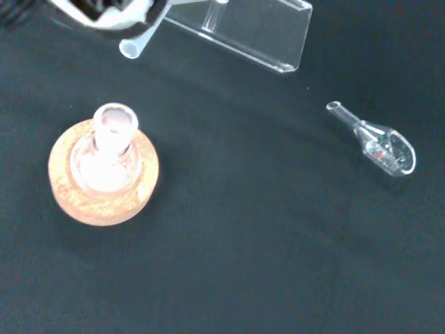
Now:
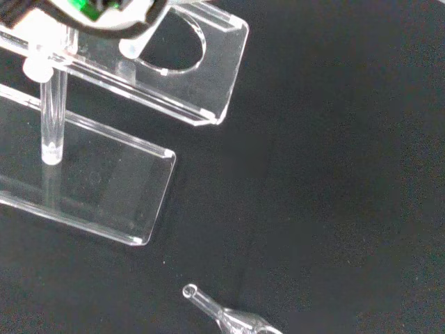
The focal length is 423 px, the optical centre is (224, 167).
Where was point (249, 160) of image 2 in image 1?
[370, 17]
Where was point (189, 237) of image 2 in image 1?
[327, 70]
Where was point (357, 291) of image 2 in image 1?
out of view
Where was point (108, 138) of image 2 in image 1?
out of view
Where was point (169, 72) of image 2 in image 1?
out of view
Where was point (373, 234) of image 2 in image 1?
out of view
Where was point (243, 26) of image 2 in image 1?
out of view
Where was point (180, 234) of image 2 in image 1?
[319, 67]
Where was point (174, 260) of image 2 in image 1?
[317, 85]
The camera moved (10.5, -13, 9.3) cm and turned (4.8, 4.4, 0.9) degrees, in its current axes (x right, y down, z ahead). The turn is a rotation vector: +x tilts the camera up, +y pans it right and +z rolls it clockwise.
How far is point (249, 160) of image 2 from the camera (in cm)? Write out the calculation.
Same point in image 1: (370, 17)
Lens distortion: small
Corrected for the turn = (370, 17) rotated by (-4.8, -4.4, -0.9) degrees = (329, 57)
Parallax in y = 57 − 160 = -103 px
Pixels from centre = 57 − 167 = -110 px
Depth = (focal length × move down − pixels from centre × move ahead) ÷ parallax = (423 × (-13) − (-110) × 9.3) ÷ (-103) = (-5499 − (-1023)) ÷ (-103) = -4476 ÷ (-103) = 43.5 cm
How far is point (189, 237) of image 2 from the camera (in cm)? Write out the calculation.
Same point in image 1: (327, 70)
Lens distortion: small
Corrected for the turn = (327, 70) rotated by (-4.8, -4.4, -0.9) degrees = (291, 107)
Parallax in y = 107 − 237 = -130 px
Pixels from centre = 107 − 167 = -60 px
Depth = (focal length × move down − pixels from centre × move ahead) ÷ parallax = (423 × (-13) − (-60) × 9.3) ÷ (-130) = (-5499 − (-558)) ÷ (-130) = -4941 ÷ (-130) = 38.0 cm
